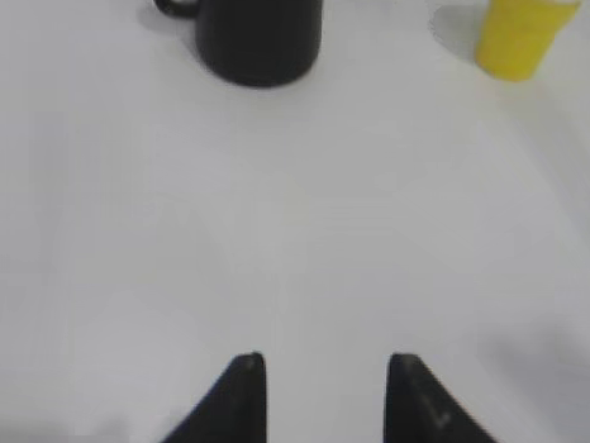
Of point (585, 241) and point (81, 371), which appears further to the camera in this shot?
point (585, 241)

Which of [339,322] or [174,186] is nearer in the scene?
[339,322]

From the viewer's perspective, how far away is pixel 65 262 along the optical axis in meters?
0.341

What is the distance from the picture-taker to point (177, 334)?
32.1 centimetres

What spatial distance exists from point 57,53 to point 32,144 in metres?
0.087

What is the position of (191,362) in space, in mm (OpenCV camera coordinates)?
(-52, 71, 313)

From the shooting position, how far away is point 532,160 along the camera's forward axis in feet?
1.388

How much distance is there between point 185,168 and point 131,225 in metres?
0.053

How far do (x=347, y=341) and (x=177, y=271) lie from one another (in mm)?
100

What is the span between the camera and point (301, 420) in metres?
0.299

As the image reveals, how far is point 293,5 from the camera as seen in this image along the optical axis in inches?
15.69

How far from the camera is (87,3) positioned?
0.478 meters

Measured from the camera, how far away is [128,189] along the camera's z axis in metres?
0.375

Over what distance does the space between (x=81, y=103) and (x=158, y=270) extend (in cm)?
14.2

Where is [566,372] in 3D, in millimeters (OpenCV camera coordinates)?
(144, 80, 328)

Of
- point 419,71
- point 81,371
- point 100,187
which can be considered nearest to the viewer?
point 81,371

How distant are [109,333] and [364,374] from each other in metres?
0.131

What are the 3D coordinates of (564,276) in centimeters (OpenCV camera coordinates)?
(15.9, 3.3, 36.6)

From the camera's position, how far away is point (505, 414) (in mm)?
311

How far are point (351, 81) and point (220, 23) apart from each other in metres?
0.103

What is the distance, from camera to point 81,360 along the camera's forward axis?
1.012 feet

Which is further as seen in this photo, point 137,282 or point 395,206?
point 395,206

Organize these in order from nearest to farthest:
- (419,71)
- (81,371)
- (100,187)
(81,371)
(100,187)
(419,71)
